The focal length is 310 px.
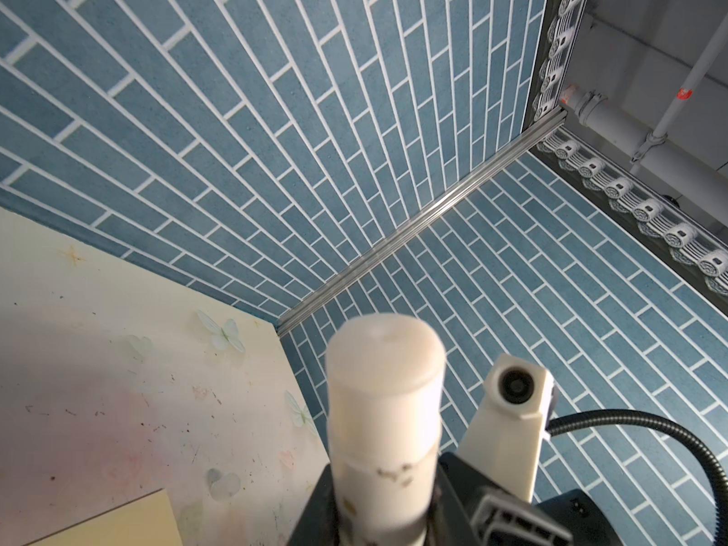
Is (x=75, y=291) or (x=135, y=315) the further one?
(x=135, y=315)

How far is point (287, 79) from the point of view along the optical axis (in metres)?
0.464

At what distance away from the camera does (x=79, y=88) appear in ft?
1.219

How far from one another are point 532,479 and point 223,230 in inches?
22.76

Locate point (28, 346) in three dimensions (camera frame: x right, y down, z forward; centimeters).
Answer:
(-32.8, 6.8, 31.3)

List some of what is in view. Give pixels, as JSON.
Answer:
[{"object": "white tube", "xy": [385, 415]}]

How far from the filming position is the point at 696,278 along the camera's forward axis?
1.976 feet

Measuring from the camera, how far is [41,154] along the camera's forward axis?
39.4 centimetres

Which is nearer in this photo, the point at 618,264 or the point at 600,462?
the point at 600,462

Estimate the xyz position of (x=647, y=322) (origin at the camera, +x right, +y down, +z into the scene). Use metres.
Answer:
(0.594, 0.098, 0.601)

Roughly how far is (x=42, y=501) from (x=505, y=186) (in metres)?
0.941

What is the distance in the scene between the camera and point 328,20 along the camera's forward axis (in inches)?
17.30

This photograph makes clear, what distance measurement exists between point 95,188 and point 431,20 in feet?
1.765

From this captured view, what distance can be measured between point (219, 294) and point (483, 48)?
0.698 meters

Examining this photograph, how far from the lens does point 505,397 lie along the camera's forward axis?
0.186 metres

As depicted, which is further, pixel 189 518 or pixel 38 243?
pixel 38 243

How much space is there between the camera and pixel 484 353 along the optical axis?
0.682 m

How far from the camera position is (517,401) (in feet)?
0.591
